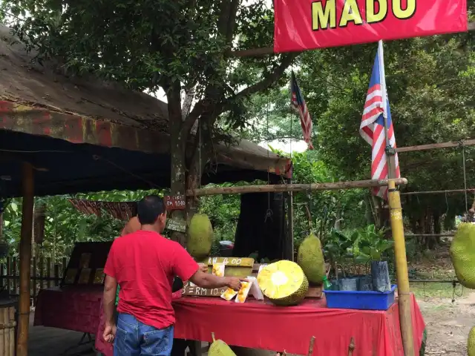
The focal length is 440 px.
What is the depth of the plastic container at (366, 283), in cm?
302.0
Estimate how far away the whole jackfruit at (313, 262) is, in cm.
318.0
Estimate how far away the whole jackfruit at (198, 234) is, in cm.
374.2
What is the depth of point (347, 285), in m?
2.986
